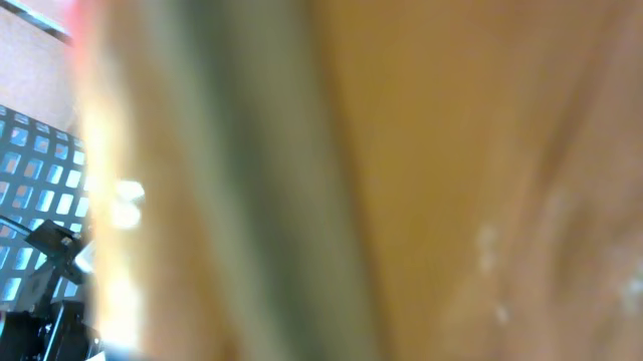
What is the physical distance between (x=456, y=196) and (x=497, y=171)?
0.113ft

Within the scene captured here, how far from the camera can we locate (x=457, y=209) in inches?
8.71

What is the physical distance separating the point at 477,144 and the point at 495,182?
0.03m

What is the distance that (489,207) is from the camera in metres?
0.22

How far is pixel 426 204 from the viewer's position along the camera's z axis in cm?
21.9

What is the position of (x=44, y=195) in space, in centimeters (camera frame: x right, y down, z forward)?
(-34.6, 2.0, 40.7)

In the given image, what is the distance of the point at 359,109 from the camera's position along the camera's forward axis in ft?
0.71

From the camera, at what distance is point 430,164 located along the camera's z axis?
0.22 meters

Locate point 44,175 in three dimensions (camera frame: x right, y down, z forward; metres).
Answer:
(-0.350, -0.004, 0.412)

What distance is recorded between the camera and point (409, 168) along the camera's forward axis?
219 mm

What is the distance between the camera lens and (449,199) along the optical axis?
0.724ft

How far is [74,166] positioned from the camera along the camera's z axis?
441 millimetres

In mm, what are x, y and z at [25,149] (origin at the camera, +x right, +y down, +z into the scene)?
(-367, -37, 404)

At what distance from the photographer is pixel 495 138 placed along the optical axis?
22.5 cm
